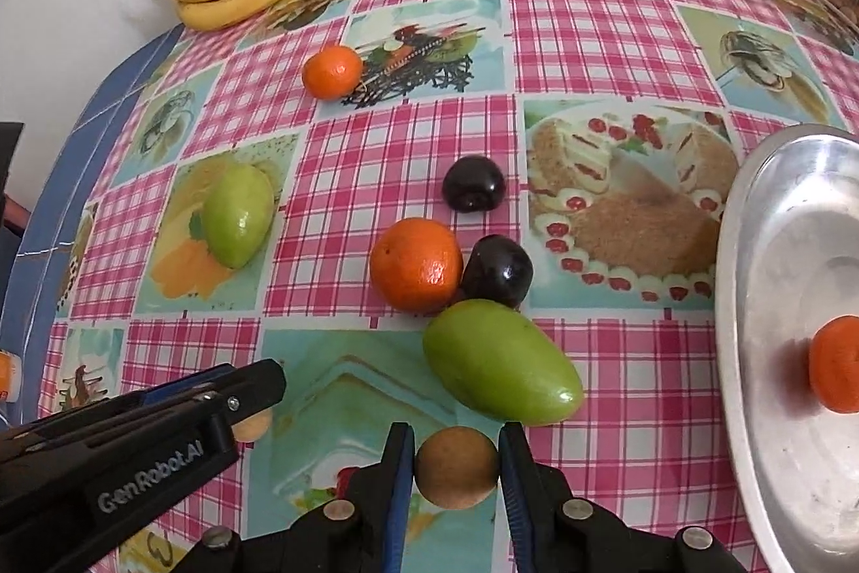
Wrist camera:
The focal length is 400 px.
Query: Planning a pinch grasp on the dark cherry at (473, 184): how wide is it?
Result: 2.6 centimeters
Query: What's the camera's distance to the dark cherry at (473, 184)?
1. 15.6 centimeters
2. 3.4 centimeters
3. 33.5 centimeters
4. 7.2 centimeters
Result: 1
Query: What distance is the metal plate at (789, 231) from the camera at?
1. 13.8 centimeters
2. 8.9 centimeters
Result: 1
